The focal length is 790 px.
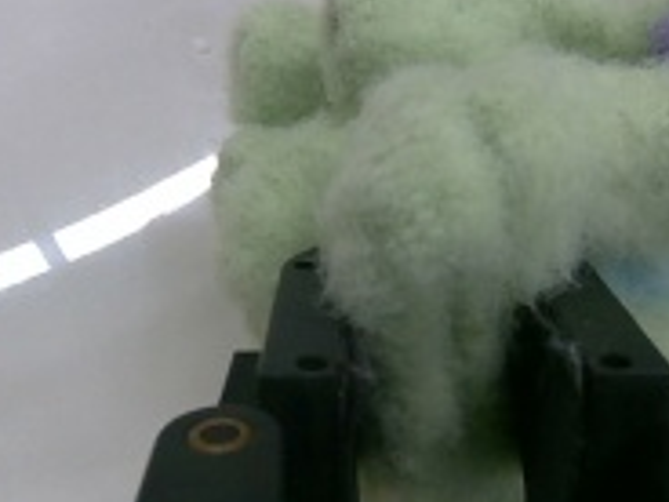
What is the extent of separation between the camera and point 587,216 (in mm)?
84

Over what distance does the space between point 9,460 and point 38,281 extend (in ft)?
0.115

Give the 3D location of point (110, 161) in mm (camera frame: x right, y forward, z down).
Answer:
(-48, 173, -19)

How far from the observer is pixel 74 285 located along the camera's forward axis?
0.539 feet

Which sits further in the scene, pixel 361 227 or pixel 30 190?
pixel 30 190

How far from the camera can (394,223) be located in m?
0.074

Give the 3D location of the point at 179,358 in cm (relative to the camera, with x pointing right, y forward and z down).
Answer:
(-3.2, 16.8, 2.3)

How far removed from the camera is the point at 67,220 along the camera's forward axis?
167 mm

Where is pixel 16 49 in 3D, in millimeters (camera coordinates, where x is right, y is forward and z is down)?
(-68, 172, -43)

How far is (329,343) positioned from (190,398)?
9.6 cm

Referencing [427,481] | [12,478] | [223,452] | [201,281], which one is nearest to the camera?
[223,452]

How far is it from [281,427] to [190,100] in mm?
124

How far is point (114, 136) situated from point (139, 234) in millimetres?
23

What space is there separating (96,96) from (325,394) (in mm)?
124

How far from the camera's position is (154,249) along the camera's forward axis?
0.172 m

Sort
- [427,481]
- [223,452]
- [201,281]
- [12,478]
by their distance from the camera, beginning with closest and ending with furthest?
[223,452] → [427,481] → [12,478] → [201,281]

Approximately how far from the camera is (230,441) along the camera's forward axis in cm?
7.0

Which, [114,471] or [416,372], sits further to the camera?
[114,471]

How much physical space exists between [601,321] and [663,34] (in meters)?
0.040

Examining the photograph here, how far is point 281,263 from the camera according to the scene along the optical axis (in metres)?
0.096

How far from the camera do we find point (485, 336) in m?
0.084

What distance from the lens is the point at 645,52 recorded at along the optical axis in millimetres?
97

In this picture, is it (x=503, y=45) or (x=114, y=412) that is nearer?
(x=503, y=45)
